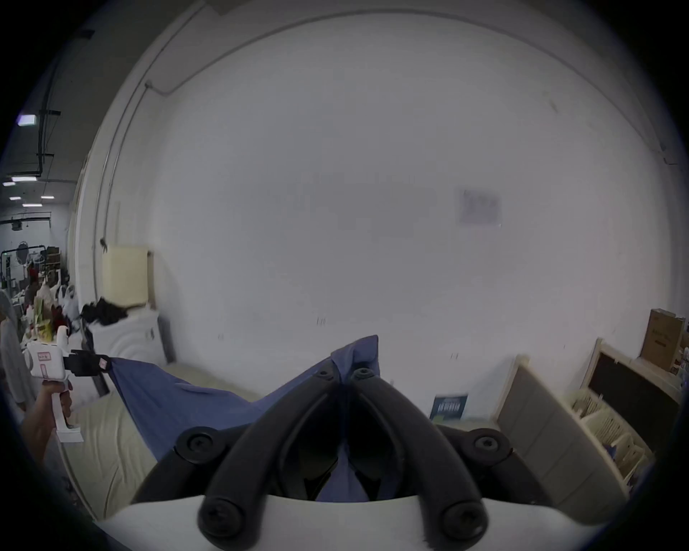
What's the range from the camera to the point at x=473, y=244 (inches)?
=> approx. 28.9 inches
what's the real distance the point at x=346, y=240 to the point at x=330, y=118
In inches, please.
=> approx. 24.8 inches
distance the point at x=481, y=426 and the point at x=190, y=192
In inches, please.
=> approx. 84.1 inches
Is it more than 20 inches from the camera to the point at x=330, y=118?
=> yes
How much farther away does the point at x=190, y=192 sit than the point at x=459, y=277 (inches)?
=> approx. 10.6 inches
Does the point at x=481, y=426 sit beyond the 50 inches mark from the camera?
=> no
